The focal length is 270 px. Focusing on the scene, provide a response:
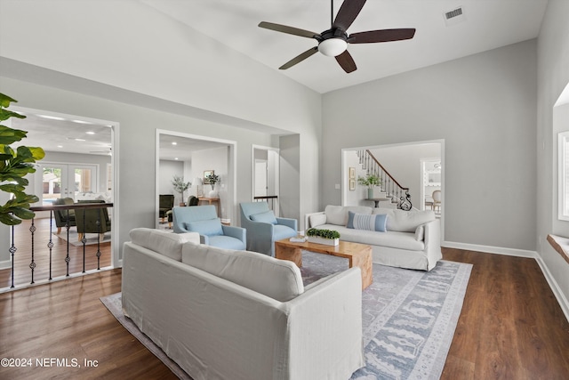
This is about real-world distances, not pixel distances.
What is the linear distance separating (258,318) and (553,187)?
389cm

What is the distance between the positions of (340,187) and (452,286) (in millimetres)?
3738

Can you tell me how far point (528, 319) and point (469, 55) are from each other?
4.52m

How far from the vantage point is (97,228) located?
5.16m

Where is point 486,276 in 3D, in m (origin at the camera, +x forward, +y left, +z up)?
(3.52, -2.65, -1.13)

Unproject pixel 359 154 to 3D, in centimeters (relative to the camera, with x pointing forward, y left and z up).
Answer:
(860, -240, 114)

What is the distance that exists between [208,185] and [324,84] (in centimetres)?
535

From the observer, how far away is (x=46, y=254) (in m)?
4.53

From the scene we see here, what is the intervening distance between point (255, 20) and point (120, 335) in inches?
161

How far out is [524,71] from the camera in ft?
14.4

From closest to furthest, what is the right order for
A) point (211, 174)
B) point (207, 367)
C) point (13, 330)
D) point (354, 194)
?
1. point (207, 367)
2. point (13, 330)
3. point (354, 194)
4. point (211, 174)

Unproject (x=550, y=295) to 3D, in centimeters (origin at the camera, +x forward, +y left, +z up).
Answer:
(291, -288, -114)

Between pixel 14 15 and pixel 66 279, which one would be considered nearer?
pixel 14 15

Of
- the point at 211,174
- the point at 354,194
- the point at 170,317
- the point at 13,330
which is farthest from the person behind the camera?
the point at 211,174

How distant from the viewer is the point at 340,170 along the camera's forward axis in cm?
666

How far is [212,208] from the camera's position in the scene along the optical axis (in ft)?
14.3

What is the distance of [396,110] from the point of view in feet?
18.8

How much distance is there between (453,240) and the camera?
5078mm

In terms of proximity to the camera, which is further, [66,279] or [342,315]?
[66,279]

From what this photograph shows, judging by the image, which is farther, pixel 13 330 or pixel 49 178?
pixel 49 178

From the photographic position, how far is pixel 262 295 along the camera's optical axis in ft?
4.30

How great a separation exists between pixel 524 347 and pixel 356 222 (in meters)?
2.69

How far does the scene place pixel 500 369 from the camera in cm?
177
